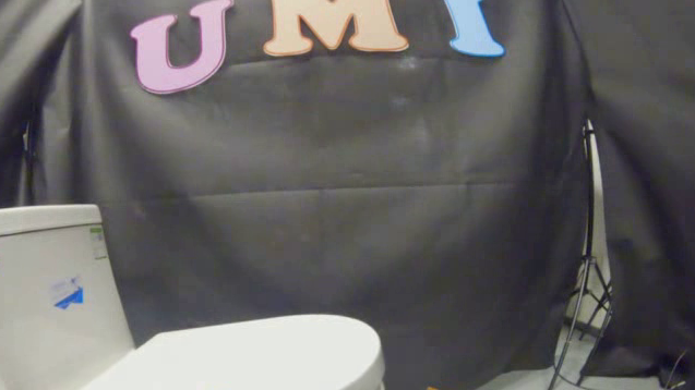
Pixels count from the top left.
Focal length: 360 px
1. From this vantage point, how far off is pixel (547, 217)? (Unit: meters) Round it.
0.86 m
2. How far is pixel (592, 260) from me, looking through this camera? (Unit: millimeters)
929 mm
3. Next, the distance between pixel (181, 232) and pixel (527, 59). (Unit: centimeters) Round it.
105 cm
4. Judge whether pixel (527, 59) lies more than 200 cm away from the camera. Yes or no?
no
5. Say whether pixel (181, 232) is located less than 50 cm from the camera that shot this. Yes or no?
no
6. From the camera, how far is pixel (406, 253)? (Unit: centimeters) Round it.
79 cm
